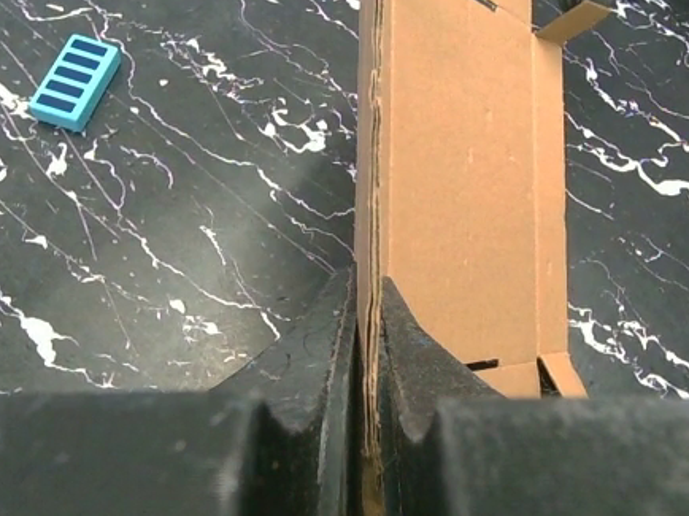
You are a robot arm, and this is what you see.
The distance separating the small blue striped block at x=72, y=89 from the fingertips is 29 centimeters.
I need to move sideways to line up with the cardboard at x=459, y=135, and the move is 4 centimeters right.
Counting only the direction the gripper points, the cardboard at x=459, y=135 is ahead of the jaw tips by 15 centimeters.
